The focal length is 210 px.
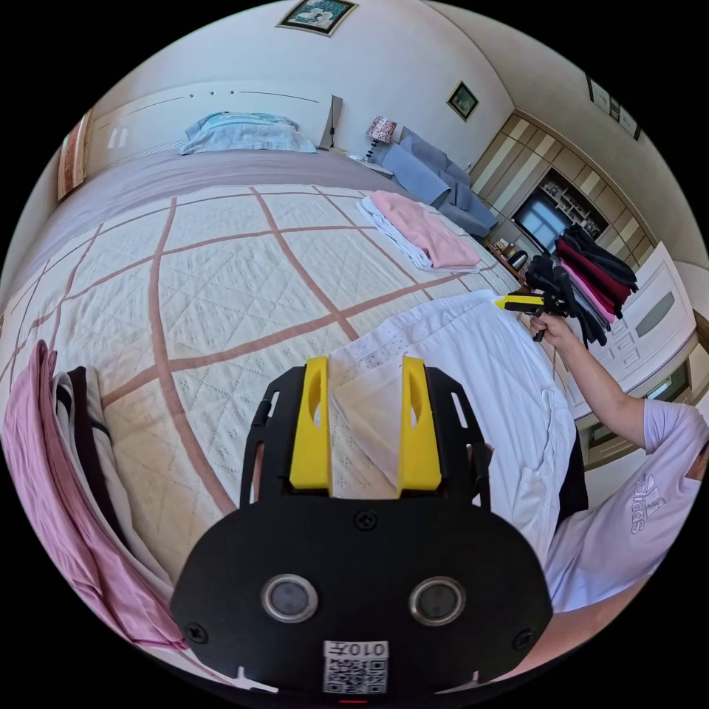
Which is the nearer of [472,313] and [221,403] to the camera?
[221,403]

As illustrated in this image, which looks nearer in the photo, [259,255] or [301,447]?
[301,447]

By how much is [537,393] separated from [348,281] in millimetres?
494

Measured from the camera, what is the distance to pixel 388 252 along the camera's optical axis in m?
0.426

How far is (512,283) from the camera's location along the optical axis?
800mm

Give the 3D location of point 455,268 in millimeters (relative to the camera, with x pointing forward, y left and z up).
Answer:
(505, -271, 262)

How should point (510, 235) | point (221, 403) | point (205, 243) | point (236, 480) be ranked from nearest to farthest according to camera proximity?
point (236, 480), point (221, 403), point (205, 243), point (510, 235)

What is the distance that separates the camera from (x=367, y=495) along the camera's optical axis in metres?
0.173

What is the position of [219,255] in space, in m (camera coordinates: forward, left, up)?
(0.249, 0.210, 0.162)

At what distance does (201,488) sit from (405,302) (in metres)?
0.372

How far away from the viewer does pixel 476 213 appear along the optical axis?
2748 millimetres

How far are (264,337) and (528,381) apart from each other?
0.547 meters

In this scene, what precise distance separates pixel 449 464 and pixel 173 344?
10.10 inches

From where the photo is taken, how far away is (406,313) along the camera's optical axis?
33.1cm

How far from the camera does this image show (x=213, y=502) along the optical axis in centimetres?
12.1

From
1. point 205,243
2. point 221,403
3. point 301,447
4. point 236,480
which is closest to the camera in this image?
point 301,447

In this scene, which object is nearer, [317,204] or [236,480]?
[236,480]

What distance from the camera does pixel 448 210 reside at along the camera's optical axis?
74.46 inches

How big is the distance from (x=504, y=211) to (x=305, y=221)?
4584mm

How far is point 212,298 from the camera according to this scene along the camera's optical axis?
0.699ft

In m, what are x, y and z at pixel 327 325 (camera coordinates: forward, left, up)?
(0.258, 0.038, 0.047)

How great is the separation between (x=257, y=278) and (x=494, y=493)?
449mm

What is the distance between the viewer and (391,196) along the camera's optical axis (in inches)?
18.23
